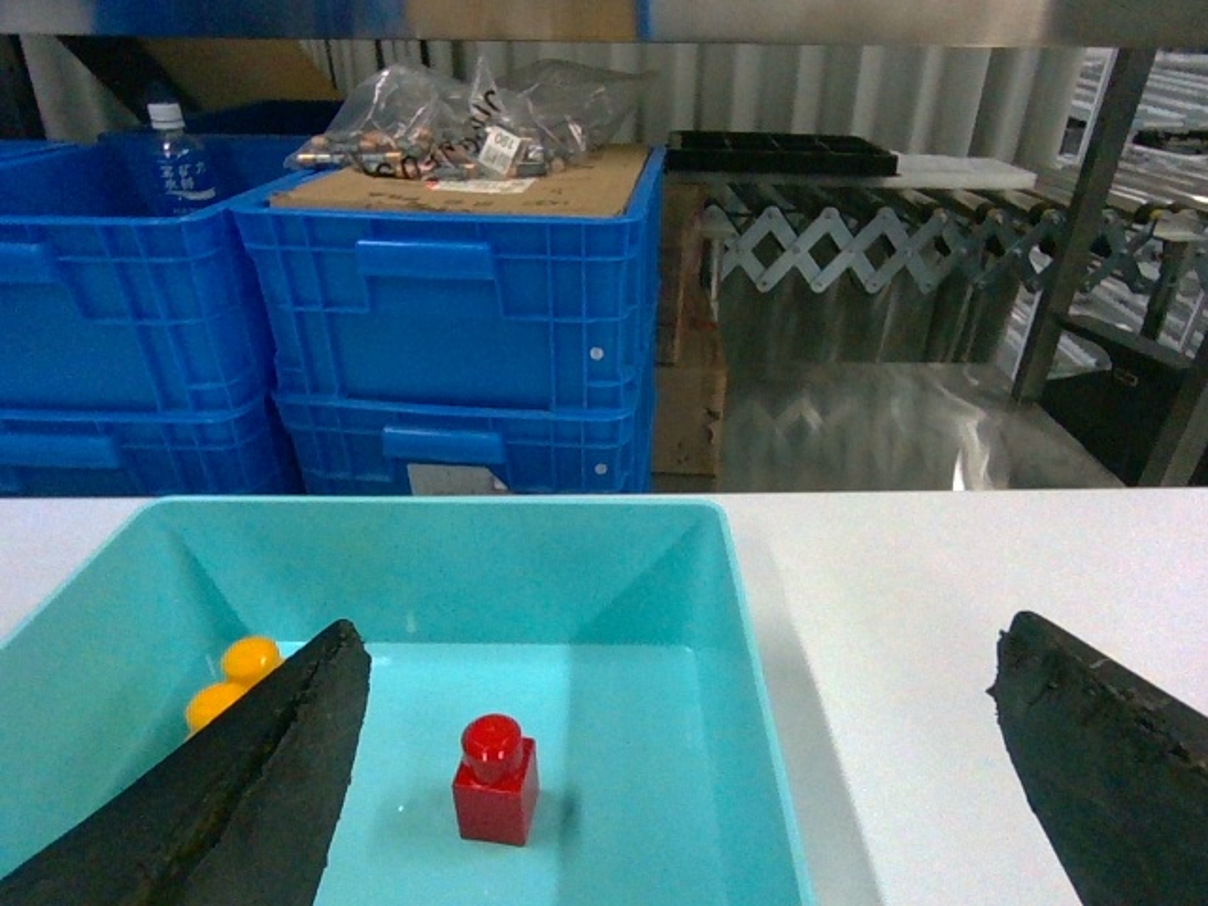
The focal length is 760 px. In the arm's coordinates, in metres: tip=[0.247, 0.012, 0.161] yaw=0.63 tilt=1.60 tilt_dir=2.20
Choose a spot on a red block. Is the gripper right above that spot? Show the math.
Red block: at (495, 782)
Where the gripper would land: below the image
Offset right in the image ≈ -0.061 m
Offset up in the image ≈ 0.144 m
Image right, in the arm's axes = (cos(yaw), sin(yaw)) = (cos(0.63), sin(0.63)) = (0.808, 0.589)
Image up, in the arm's axes = (-sin(yaw), cos(yaw)) = (-0.589, 0.808)
Move = offset right × image right + offset up × image up = -0.061 × (0.808, 0.589) + 0.144 × (-0.589, 0.808) = (-0.134, 0.080) m
New position = tip + move = (0.247, 0.012) + (-0.134, 0.080) = (0.113, 0.092) m
Distance to move = √((-0.134)² + 0.080²) = 0.156 m
Lined up (within 0.02 m)? 0.156 ≥ 0.02, so no
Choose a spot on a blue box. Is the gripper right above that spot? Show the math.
Blue box: at (755, 701)
Where the gripper would land: below the image
Offset right in the image ≈ 0.044 m
Offset up in the image ≈ 0.137 m
Image right, in the arm's axes = (cos(yaw), sin(yaw)) = (cos(0.63), sin(0.63)) = (0.808, 0.589)
Image up, in the arm's axes = (-sin(yaw), cos(yaw)) = (-0.589, 0.808)
Move = offset right × image right + offset up × image up = 0.044 × (0.808, 0.589) + 0.137 × (-0.589, 0.808) = (-0.045, 0.137) m
New position = tip + move = (0.247, 0.012) + (-0.045, 0.137) = (0.202, 0.149) m
Distance to move = √((-0.045)² + 0.137²) = 0.144 m
Lined up (within 0.02 m)? 0.144 ≥ 0.02, so no
